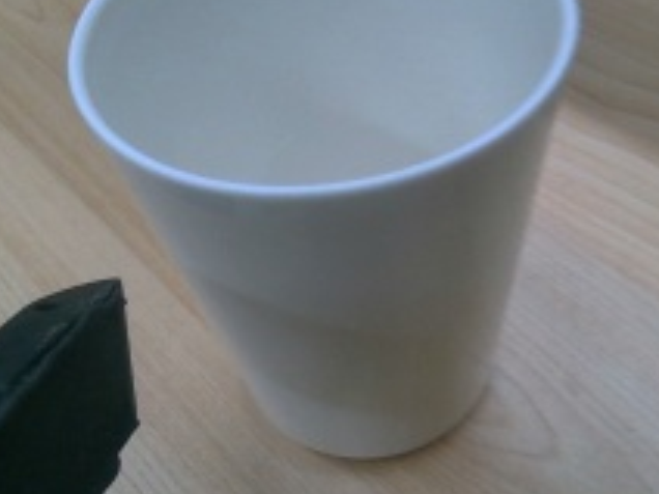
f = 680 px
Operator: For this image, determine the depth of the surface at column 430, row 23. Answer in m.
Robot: 0.129 m
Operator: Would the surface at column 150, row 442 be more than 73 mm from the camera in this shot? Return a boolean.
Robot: true
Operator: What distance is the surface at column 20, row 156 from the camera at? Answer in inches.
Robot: 9.5 in
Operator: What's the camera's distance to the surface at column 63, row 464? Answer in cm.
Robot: 7.2 cm
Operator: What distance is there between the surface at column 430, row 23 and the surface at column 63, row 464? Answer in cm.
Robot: 9.9 cm
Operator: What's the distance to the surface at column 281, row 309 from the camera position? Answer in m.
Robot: 0.107 m
